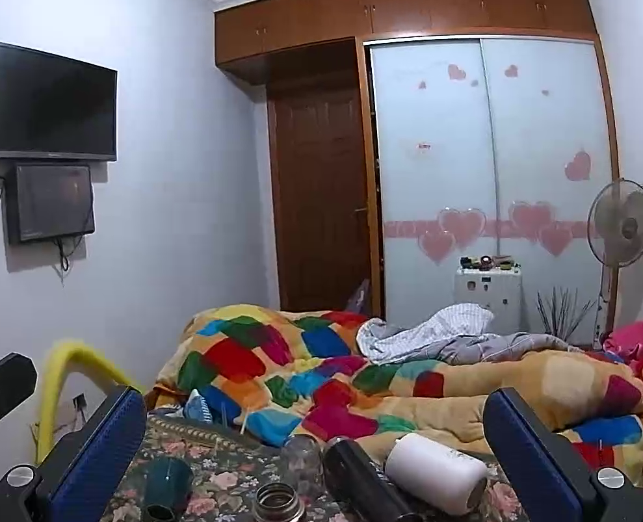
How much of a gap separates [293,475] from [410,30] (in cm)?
242.7

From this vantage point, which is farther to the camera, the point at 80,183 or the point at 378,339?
the point at 80,183

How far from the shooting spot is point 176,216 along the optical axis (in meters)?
2.18

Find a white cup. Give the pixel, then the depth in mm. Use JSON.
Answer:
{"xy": [437, 472], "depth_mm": 453}

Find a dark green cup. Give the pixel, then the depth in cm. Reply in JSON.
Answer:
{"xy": [165, 489], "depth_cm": 47.1}

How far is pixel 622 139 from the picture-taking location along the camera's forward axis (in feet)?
5.83

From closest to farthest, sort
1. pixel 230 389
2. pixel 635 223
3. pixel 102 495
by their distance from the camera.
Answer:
pixel 102 495 < pixel 230 389 < pixel 635 223

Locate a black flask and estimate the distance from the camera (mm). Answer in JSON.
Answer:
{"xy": [371, 489], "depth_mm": 456}

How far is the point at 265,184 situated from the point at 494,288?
2029mm

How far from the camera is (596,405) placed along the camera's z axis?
684 millimetres

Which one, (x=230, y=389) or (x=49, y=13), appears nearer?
(x=230, y=389)

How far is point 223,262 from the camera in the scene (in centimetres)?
268.9

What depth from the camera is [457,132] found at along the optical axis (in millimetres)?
2189

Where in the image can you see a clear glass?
[300,457]

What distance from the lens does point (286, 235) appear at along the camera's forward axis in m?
3.26

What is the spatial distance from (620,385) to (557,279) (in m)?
1.59

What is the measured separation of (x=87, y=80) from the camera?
1387mm

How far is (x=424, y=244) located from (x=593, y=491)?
7.718 ft

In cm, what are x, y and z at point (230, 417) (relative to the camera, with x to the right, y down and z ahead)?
(-21.4, 36.7, 88.3)

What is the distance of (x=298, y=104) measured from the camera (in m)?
3.08

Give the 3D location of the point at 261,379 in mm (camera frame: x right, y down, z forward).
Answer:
(-160, 318, 1036)
